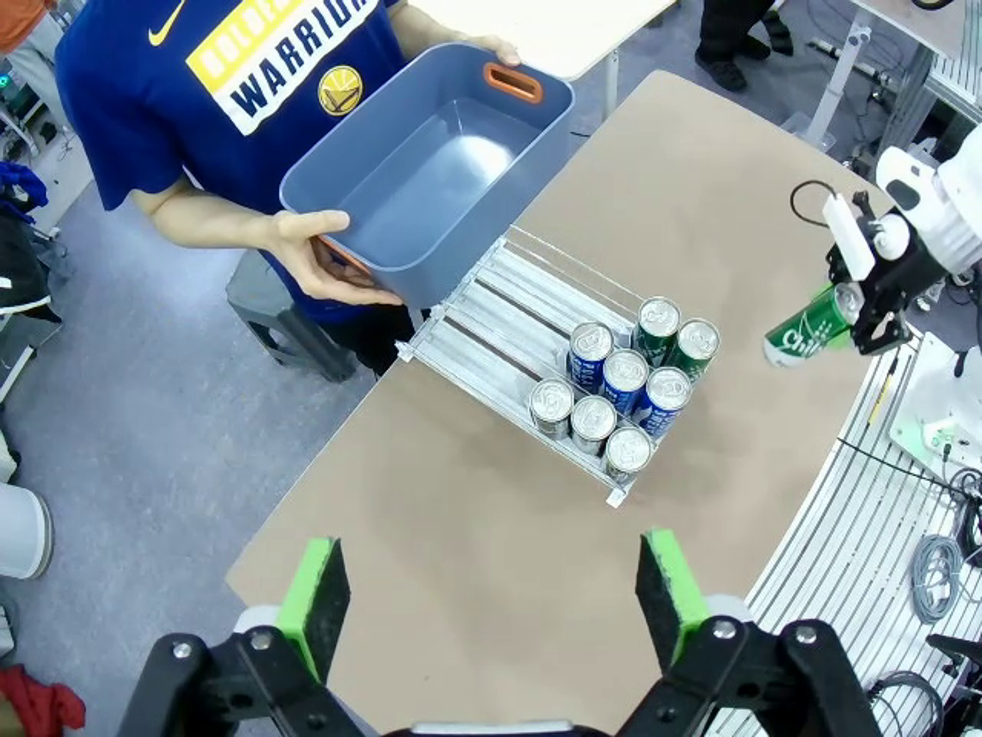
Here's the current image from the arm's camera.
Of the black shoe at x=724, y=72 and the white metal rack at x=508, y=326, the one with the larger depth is the black shoe.
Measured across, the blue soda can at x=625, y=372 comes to 47 millimetres.
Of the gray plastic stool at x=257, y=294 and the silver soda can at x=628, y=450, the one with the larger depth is the gray plastic stool.
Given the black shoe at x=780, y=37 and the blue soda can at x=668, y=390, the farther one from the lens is the black shoe.
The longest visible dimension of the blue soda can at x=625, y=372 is 66 millimetres.
